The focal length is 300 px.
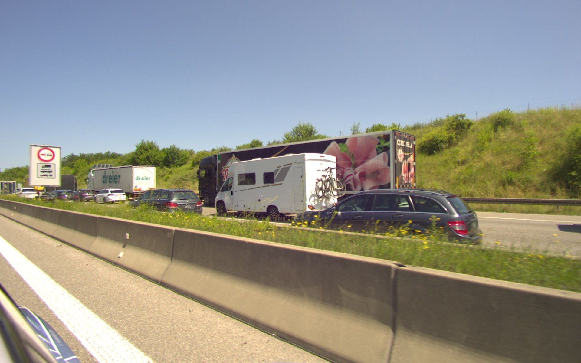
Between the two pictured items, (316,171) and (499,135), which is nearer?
(316,171)

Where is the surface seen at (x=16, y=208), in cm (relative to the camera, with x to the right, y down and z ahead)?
(-1292, 132, 1449)

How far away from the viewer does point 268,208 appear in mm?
13527

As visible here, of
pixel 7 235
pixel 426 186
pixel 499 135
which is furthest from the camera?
pixel 499 135

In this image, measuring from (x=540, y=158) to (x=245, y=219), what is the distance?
20.7 metres

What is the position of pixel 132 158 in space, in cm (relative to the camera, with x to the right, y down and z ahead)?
(-3458, -483, 6786)

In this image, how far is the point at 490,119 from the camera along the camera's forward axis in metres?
27.4

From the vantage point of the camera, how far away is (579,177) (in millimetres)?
17448

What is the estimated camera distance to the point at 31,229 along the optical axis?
10.9 m

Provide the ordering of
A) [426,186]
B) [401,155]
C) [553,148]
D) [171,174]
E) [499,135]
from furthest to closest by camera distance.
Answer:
[171,174] → [499,135] → [553,148] → [401,155] → [426,186]

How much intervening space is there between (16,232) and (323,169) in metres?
11.3

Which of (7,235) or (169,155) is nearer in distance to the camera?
(7,235)

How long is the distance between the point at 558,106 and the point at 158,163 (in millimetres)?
61953

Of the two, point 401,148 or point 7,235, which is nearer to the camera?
point 7,235

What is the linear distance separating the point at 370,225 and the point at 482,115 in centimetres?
3066

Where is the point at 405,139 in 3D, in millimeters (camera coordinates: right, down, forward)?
(5659, -1890, 14264)

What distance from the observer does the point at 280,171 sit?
42.8 ft

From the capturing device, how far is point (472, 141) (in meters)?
26.9

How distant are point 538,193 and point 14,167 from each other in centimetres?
2826

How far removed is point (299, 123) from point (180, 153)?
35.3 meters

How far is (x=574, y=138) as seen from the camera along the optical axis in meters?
18.2

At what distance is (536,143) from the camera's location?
2075cm

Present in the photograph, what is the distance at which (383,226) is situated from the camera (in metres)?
6.45
